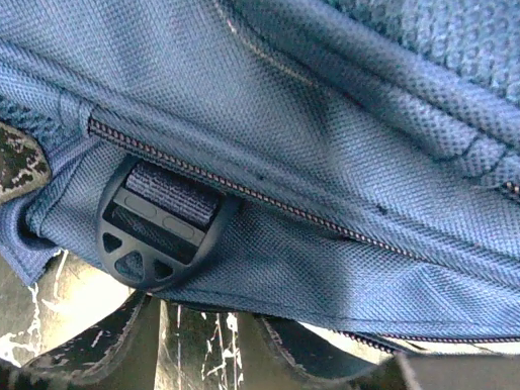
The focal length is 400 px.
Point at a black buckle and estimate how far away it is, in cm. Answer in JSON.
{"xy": [142, 265], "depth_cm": 10.7}
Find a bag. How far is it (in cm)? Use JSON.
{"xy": [357, 117], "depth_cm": 7.6}
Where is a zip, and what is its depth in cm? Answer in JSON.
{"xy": [149, 153], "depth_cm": 9.1}
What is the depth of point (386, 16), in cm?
6.1
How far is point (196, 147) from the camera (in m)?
0.09
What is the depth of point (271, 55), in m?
0.07
